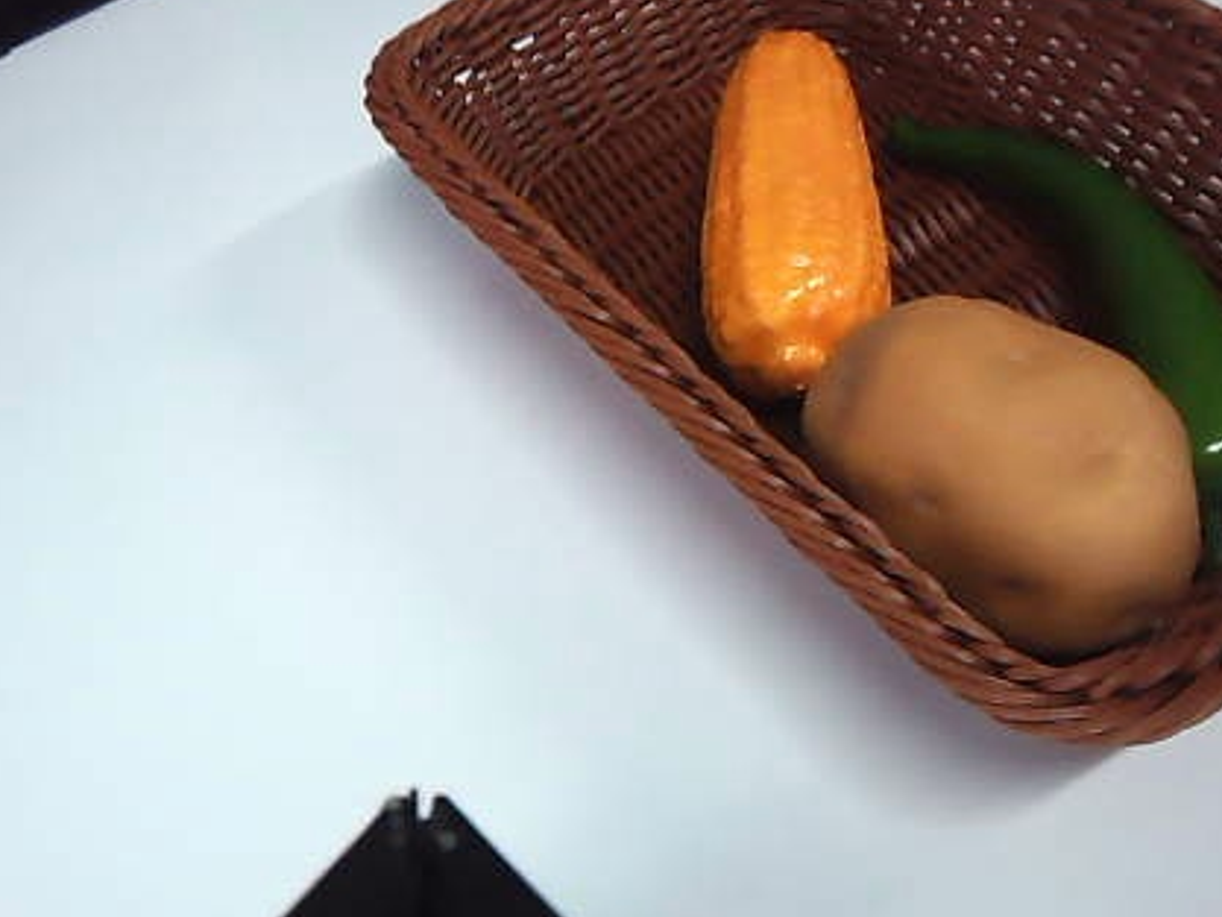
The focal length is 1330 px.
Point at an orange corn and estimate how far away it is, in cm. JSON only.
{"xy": [786, 203], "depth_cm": 35.6}
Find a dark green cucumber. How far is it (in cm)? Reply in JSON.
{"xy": [1117, 279], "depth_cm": 35.5}
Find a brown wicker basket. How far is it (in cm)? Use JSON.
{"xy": [575, 74], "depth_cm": 42.6}
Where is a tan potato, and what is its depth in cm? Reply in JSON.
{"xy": [1006, 470], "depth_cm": 28.6}
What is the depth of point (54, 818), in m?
0.352
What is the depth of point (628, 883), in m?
0.319
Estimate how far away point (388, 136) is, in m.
0.386
